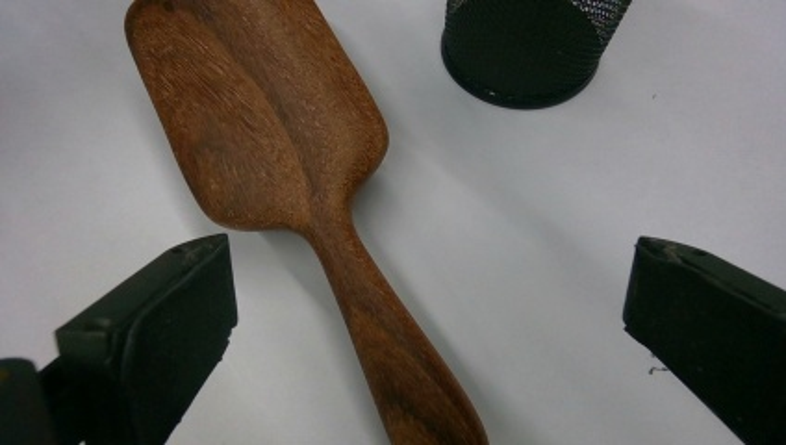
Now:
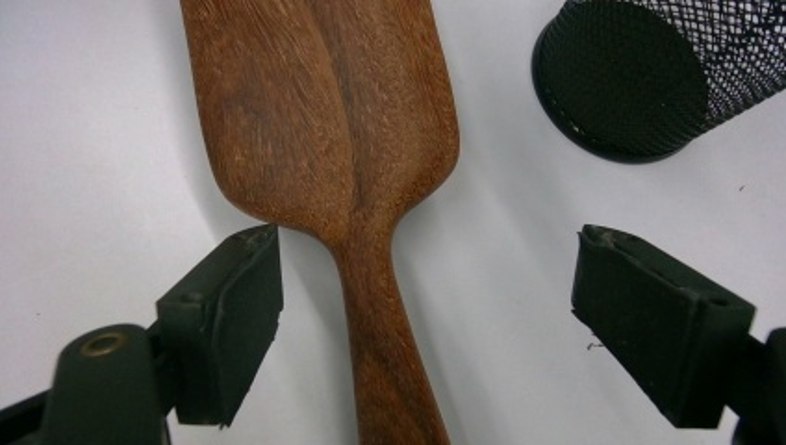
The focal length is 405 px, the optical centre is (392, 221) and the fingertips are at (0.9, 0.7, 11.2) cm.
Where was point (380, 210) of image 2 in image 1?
[332, 191]
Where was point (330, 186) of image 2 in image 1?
[287, 184]
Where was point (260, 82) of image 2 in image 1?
[216, 127]
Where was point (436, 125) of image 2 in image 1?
[360, 117]
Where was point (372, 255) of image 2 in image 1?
[335, 228]
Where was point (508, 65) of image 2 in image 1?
[424, 66]
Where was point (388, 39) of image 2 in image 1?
[304, 67]
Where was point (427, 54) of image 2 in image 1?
[338, 69]
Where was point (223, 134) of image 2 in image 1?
[199, 173]
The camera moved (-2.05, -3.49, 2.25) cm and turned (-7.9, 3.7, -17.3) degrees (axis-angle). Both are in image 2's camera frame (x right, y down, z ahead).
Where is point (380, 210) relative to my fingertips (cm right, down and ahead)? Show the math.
In image 1: (332, 191)
Lens distortion: small
Corrected for the turn = (332, 191) rotated by (7.9, -3.7, 17.3) degrees = (324, 113)
Shift in y = 113 − 210 = -97 px
Pixels from centre = 113 − 221 = -108 px
Depth = (focal length × move down − pixels from centre × move ahead) / shift = (405 × (-3.49) − (-108) × 2.25) / (-97) = (-1413.45 − (-243)) / (-97) = -1170.45 / (-97) = 12.1 cm
Right of the camera = (x − centre x) × depth / focal length = (380 − 392) × 12.1 / 405 = -0.4 cm
Down from the camera = (y − centre y) × depth / focal length = (210 − 221) × 12.1 / 405 = -0.3 cm
Offset = (right, down, depth) − fingertips = (-0.4, -0.3, 12.1) − (0.9, 0.7, 11.2) = (-1.3, -1.0, 0.9) cm
Between the fingers? maybe
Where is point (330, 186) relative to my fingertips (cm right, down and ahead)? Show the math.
In image 1: (287, 184)
Lens distortion: small
Corrected for the turn = (287, 184) rotated by (7.9, -3.7, 17.3) degrees = (281, 91)
Shift in y = 91 − 186 = -95 px
Pixels from centre = 91 − 221 = -130 px
Depth = (focal length × move down − pixels from centre × move ahead) / shift = (405 × (-3.49) − (-130) × 2.25) / (-95) = (-1413.45 − (-292.5)) / (-95) = -1120.95 / (-95) = 11.8 cm
Right of the camera = (x − centre x) × depth / focal length = (330 − 392) × 11.8 / 405 = -1.8 cm
Down from the camera = (y − centre y) × depth / focal length = (186 − 221) × 11.8 / 405 = -1.0 cm
Offset = (right, down, depth) − fingertips = (-1.8, -1.0, 11.8) − (0.9, 0.7, 11.2) = (-2.7, -1.7, 0.6) cm
Between the fingers? maybe
